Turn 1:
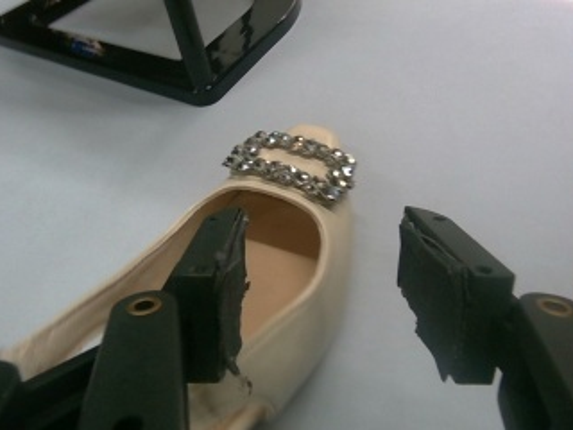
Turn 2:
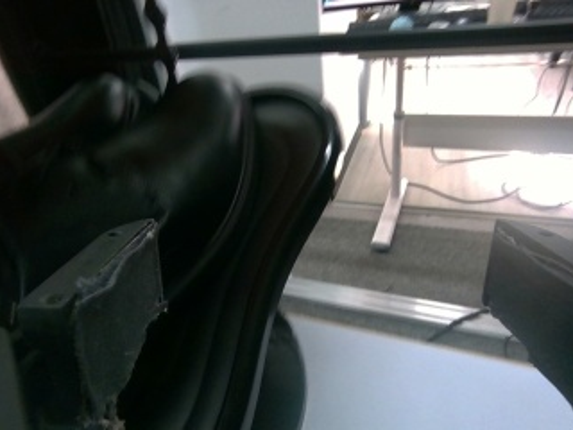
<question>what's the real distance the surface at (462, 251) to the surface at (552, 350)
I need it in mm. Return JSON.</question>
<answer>{"answer_mm": 1461}</answer>
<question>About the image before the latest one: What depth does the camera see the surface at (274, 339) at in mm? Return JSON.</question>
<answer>{"answer_mm": 117}</answer>
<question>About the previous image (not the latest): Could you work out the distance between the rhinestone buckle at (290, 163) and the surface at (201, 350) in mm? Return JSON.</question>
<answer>{"answer_mm": 116}</answer>
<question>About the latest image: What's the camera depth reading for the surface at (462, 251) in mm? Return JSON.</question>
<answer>{"answer_mm": 1408}</answer>
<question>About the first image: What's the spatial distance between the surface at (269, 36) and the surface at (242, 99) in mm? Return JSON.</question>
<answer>{"answer_mm": 69}</answer>
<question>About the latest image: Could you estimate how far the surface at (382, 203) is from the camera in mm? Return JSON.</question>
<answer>{"answer_mm": 1729}</answer>
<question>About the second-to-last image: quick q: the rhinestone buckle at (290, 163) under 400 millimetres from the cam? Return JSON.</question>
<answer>{"answer": true}</answer>
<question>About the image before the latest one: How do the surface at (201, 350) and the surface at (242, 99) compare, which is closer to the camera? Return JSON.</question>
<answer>{"answer": "surface at (201, 350)"}</answer>
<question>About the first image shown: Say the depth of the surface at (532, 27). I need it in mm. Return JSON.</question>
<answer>{"answer_mm": 300}</answer>
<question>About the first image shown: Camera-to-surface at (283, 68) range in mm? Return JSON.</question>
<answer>{"answer_mm": 294}</answer>
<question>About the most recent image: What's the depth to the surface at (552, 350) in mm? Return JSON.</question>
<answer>{"answer_mm": 75}</answer>
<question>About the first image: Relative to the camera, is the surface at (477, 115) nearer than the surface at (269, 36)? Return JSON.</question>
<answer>{"answer": true}</answer>
